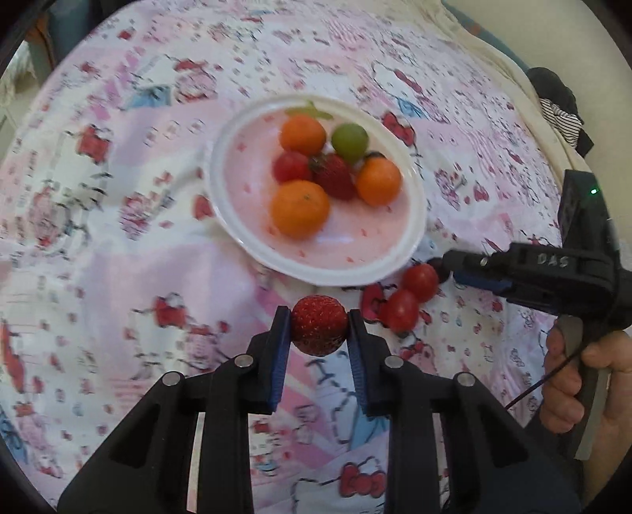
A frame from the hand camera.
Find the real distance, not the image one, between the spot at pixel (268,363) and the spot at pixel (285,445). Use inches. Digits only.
3.3
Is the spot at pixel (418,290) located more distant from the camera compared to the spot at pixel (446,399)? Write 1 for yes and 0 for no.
1
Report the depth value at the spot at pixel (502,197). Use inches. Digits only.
10.7
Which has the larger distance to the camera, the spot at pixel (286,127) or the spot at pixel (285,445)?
spot at pixel (286,127)
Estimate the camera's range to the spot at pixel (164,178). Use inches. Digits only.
6.4
